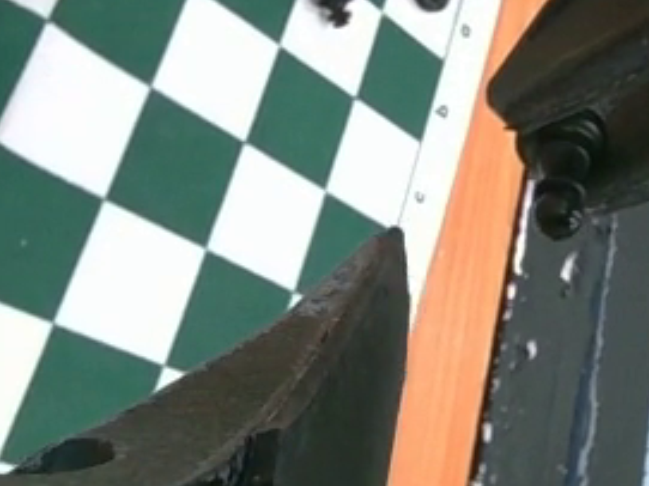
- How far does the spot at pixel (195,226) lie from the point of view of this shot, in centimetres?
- roughly 33.4 cm
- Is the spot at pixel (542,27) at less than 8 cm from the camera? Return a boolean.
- false
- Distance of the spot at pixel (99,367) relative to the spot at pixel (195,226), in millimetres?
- roughly 50 mm
